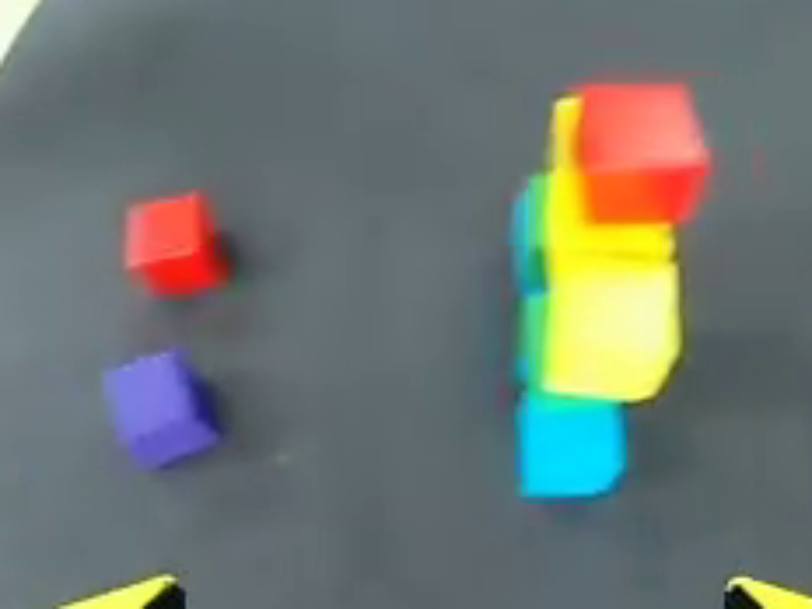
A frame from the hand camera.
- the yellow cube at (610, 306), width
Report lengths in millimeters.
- Around 37 millimeters across.
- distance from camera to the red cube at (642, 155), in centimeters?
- It's 18.5 centimeters away.
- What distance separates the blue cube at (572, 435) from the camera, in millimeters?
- Close to 242 millimeters.
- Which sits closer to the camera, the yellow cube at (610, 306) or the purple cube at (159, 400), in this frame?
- Going with the yellow cube.
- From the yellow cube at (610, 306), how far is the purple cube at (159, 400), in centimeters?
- Approximately 16.0 centimeters.
